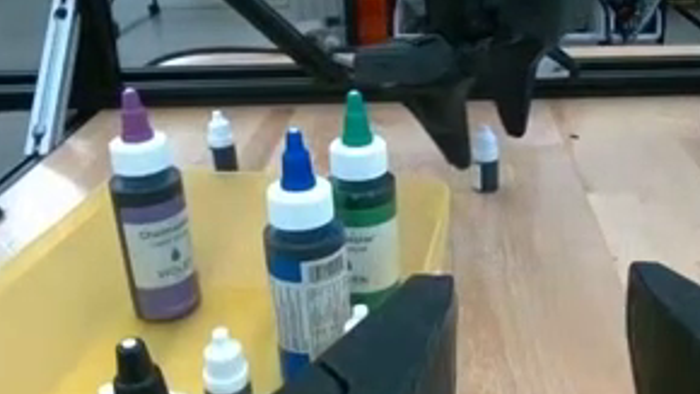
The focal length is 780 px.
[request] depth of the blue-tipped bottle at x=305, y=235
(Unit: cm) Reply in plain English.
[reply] The blue-tipped bottle at x=305, y=235 lies at roughly 31.7cm from the camera.
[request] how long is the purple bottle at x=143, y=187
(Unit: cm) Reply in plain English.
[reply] Physically, the purple bottle at x=143, y=187 is about 11.7cm in length.
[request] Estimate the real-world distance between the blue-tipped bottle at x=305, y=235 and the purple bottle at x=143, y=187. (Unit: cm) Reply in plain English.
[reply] The vector from the blue-tipped bottle at x=305, y=235 to the purple bottle at x=143, y=187 has a length of 10.8cm.
